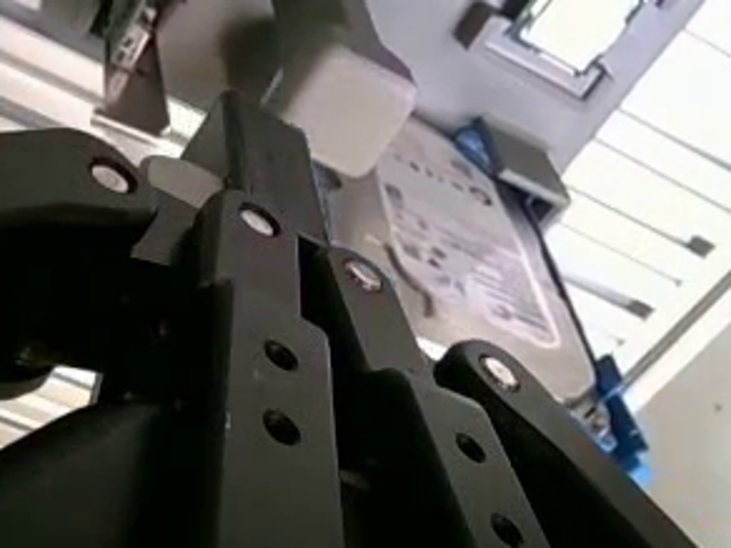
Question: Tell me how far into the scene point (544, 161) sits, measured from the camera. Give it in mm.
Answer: 399 mm

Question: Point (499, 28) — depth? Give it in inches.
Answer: 14.4 in

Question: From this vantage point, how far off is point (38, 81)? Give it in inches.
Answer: 14.4 in

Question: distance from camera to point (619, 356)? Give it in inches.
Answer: 19.6 in

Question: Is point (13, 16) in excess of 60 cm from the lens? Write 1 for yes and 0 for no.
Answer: 0

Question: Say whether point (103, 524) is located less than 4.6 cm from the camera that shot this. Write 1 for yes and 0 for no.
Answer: 0

